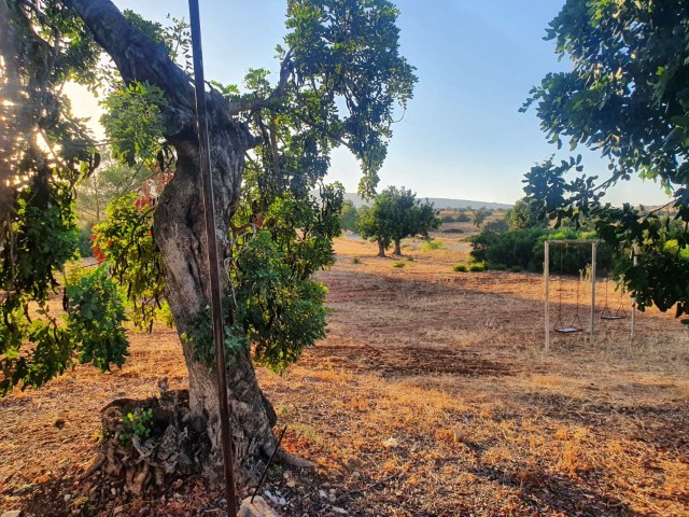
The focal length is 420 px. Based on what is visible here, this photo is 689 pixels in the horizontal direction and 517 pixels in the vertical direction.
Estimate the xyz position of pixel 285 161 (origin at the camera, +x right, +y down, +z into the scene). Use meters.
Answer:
(-0.83, -1.37, 5.93)

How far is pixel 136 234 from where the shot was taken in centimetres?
500

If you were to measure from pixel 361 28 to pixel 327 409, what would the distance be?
5.14m

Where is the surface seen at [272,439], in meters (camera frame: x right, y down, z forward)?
(-0.75, 1.91, 4.42)

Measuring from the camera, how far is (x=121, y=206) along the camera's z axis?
5.06 metres

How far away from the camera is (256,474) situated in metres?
4.15

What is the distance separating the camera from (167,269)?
4207 mm

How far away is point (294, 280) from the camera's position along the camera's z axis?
192 inches

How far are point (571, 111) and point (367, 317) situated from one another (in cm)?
1171

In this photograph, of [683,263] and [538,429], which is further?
[538,429]

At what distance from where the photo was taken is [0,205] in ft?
9.46

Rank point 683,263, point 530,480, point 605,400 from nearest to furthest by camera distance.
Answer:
point 683,263 → point 530,480 → point 605,400

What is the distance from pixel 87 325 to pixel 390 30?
4.51 metres

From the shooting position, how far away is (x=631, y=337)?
37.8ft

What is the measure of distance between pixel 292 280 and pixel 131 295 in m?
2.25

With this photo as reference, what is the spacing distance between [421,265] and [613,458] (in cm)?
2676

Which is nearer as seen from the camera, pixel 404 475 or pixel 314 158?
pixel 404 475

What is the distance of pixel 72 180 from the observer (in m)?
3.82

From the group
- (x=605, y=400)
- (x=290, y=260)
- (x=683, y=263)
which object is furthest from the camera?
(x=605, y=400)

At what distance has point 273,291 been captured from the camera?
13.5 feet

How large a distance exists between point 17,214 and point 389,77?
4.25 meters

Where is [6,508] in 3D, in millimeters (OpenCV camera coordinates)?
(-3031, 2248, 3775)

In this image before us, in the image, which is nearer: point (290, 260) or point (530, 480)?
point (530, 480)
